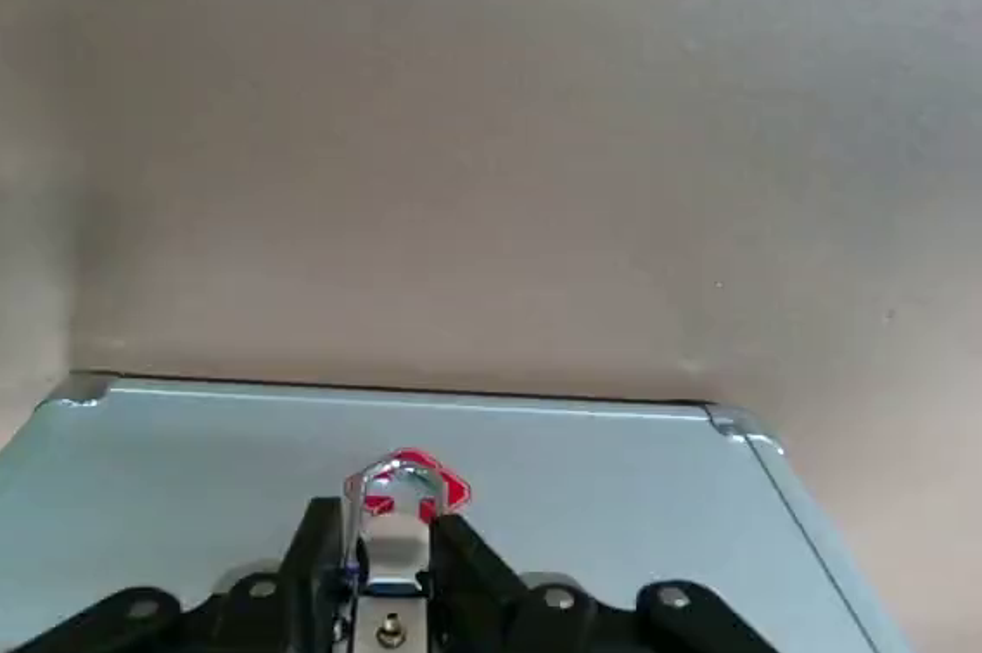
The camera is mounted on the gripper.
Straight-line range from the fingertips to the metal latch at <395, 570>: 8mm.
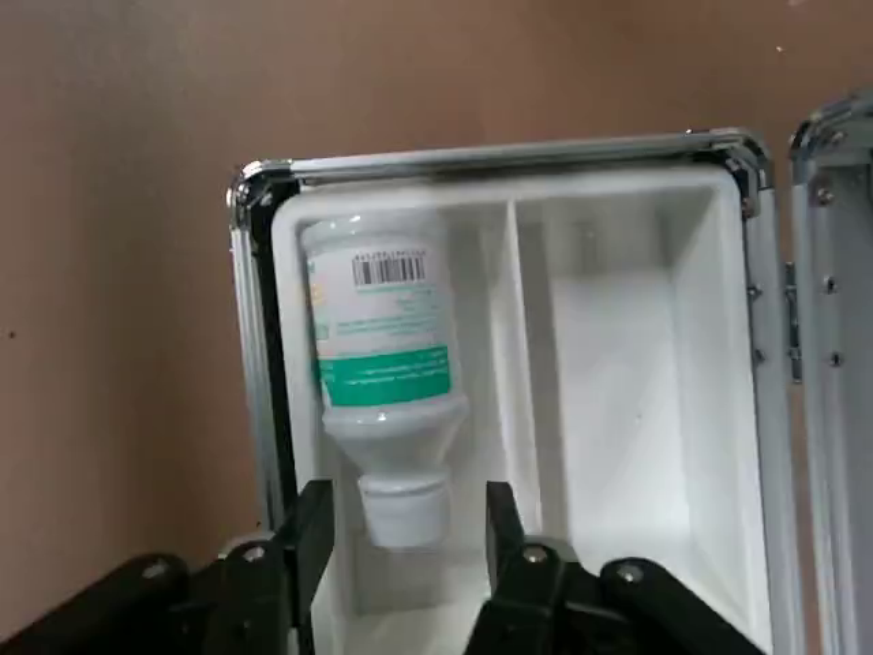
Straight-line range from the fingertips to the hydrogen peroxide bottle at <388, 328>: 53mm.
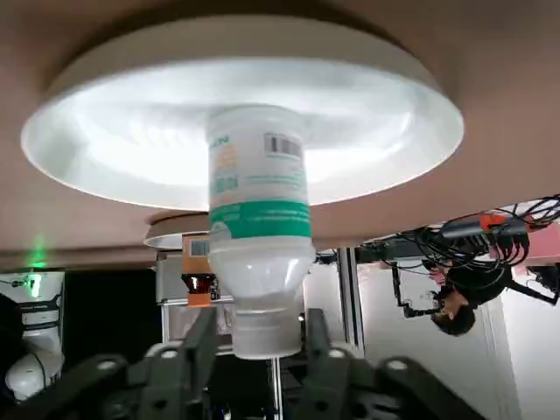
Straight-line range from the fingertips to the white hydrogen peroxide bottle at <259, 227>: 52mm.
